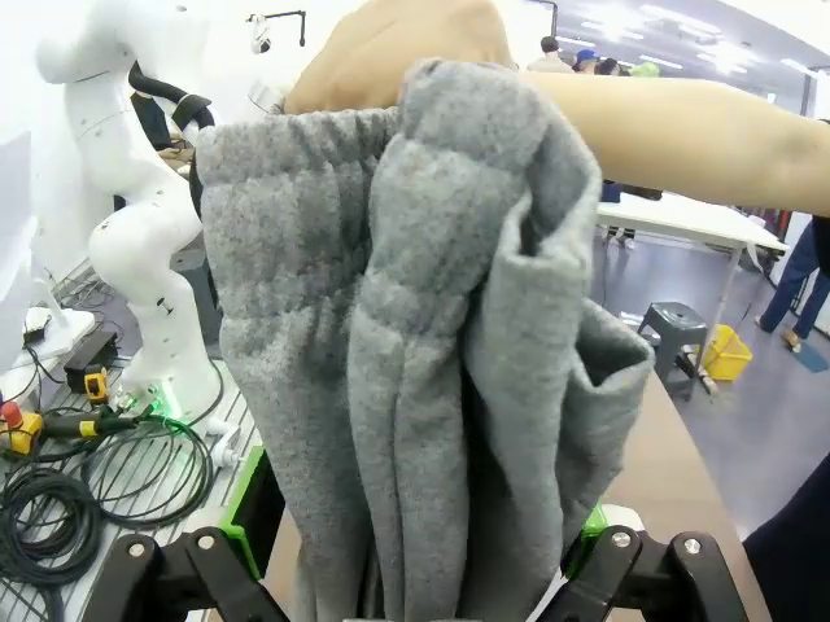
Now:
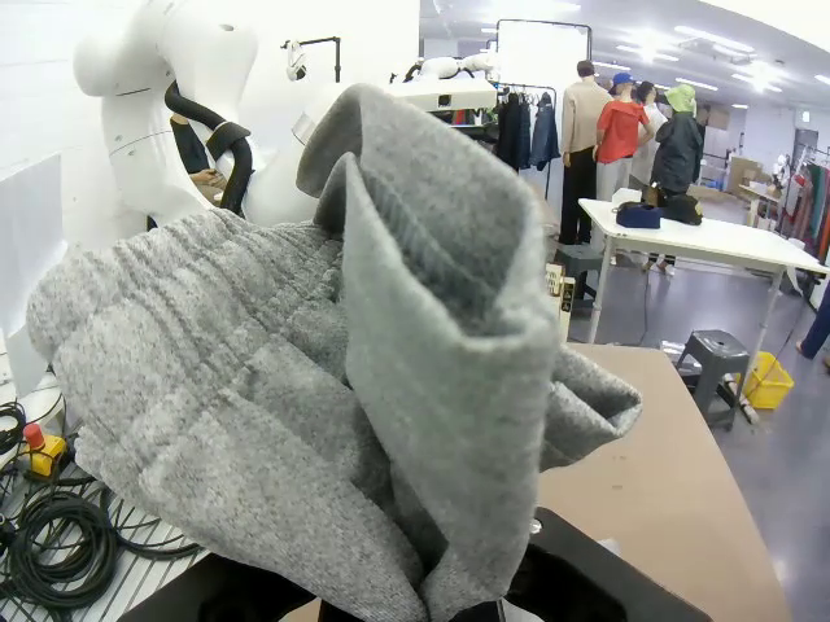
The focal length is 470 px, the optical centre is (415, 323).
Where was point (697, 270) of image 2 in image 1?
[656, 244]
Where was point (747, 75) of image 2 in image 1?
[713, 56]
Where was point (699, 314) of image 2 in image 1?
[658, 287]
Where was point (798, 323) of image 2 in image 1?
[757, 298]
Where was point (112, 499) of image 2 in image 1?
[92, 472]
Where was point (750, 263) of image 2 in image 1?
[710, 238]
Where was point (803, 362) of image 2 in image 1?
[762, 335]
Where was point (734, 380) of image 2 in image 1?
[693, 351]
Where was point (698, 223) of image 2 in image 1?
[658, 198]
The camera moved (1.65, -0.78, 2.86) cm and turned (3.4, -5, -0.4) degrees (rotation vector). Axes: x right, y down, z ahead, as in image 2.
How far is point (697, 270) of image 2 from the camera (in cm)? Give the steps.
Match in image 1: (656, 244)
Lens distortion: too large to triangulate
Depth: about 390.0 cm
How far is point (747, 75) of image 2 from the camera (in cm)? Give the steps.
Match in image 1: (713, 56)
Lens distortion: too large to triangulate
Depth: about 449.9 cm
